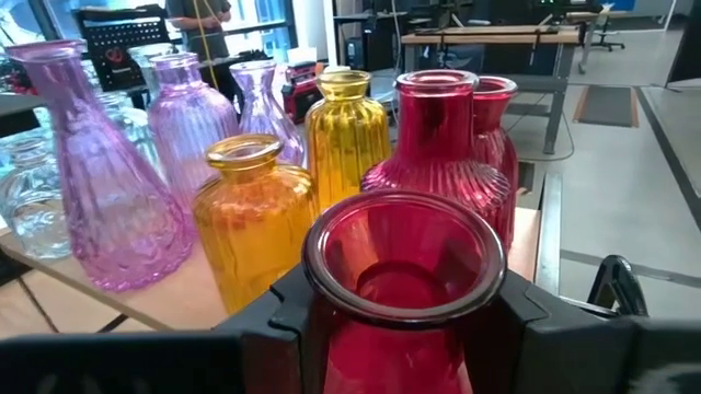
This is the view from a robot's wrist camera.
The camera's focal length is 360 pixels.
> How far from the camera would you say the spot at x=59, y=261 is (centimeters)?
26.0
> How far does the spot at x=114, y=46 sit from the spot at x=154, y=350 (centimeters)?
233.9
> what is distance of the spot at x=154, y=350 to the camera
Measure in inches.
1.4
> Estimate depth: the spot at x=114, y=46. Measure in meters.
1.836
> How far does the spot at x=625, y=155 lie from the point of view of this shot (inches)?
104.1
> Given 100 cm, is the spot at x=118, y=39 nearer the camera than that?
No
